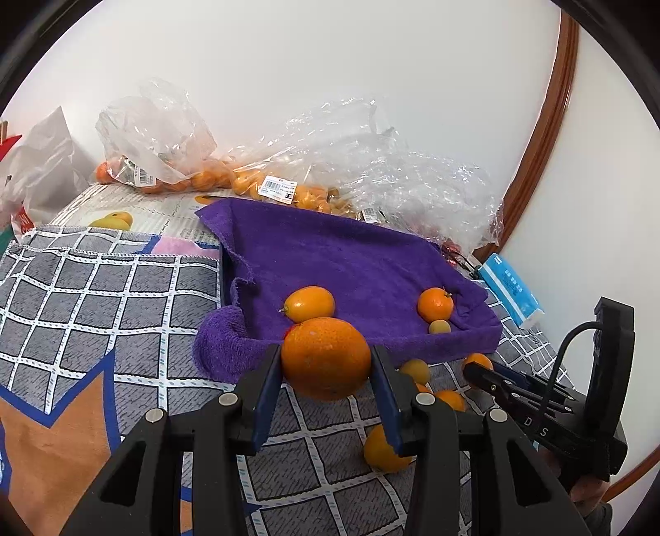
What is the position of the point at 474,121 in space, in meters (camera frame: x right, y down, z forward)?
(0.359, -0.398, 0.436)

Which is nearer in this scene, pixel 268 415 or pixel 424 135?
pixel 268 415

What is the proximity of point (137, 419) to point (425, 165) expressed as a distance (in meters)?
0.467

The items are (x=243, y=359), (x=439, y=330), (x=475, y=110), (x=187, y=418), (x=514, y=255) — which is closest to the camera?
(x=187, y=418)

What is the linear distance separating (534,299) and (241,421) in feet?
1.672

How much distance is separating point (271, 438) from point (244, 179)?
0.370 m

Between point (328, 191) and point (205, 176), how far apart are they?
0.207 m

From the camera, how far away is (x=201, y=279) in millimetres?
199

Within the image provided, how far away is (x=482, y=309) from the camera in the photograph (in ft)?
1.000

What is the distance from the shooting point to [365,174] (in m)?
0.411

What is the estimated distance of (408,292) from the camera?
31.0cm

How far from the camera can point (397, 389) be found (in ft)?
0.265

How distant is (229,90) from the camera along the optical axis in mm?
318

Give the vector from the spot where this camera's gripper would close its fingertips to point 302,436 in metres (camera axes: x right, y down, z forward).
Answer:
(-0.014, 0.055, 0.003)

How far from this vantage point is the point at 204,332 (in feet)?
0.443

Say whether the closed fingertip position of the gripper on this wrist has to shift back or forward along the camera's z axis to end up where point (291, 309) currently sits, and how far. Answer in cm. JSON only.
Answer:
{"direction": "forward", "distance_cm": 5.8}

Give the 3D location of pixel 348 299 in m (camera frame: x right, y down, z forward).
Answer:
(0.022, 0.013, 0.255)

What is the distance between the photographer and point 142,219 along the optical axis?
233 millimetres

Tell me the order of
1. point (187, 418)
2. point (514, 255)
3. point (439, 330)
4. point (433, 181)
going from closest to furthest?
point (187, 418), point (439, 330), point (433, 181), point (514, 255)

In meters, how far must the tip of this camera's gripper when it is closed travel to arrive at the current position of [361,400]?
0.066

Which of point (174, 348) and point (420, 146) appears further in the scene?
point (420, 146)

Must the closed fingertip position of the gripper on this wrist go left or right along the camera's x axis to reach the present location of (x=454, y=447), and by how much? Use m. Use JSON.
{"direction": "right", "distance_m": 0.035}

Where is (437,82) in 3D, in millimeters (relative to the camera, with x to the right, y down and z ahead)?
(235, -433, 367)

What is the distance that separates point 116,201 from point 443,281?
486 millimetres

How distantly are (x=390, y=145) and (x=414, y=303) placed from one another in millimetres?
329

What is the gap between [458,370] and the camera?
23.5cm

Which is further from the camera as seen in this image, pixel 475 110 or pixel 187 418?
pixel 475 110
